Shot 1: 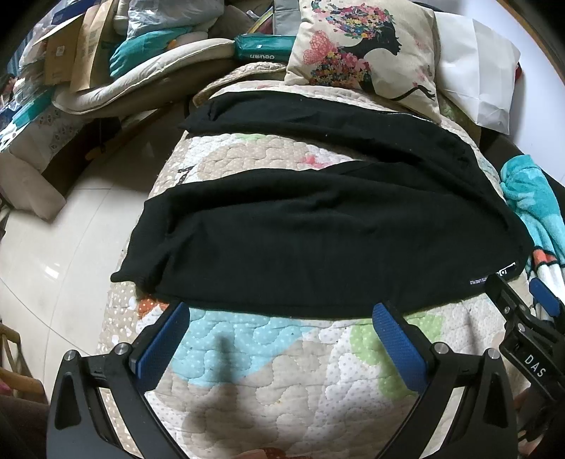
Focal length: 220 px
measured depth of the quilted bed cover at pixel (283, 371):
5.0 inches
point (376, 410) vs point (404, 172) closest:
Point (376, 410)
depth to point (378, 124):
11.6 inches
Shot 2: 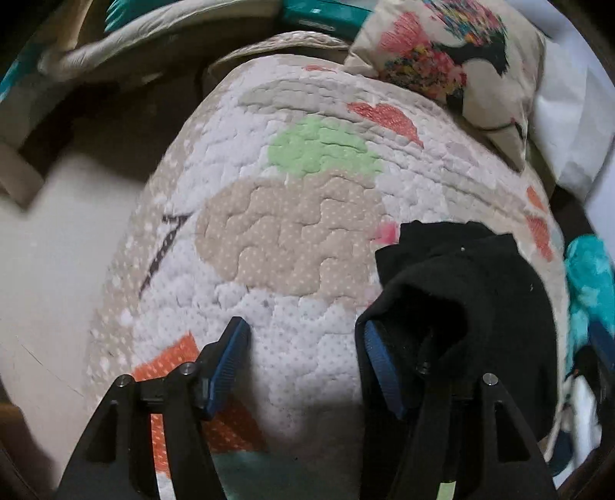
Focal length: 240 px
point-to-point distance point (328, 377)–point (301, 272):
2.5 inches
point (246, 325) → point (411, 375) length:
3.3 inches
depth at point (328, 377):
4.6 inches
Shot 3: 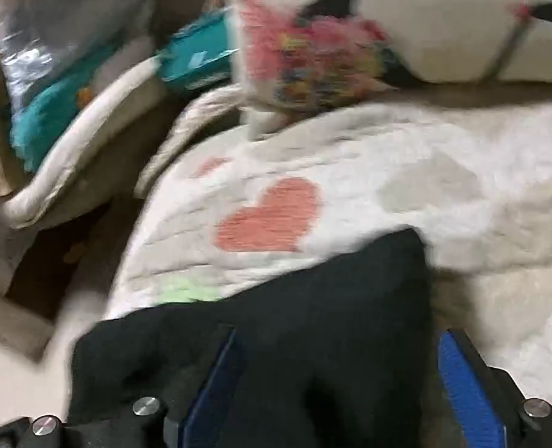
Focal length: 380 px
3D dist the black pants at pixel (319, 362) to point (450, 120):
8.8 inches
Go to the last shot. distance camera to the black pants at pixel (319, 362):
6.3 inches
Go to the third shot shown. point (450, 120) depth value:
10.8 inches
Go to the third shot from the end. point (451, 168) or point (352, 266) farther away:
Point (451, 168)
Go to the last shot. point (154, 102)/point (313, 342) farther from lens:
Point (154, 102)
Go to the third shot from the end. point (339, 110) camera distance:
12.2 inches
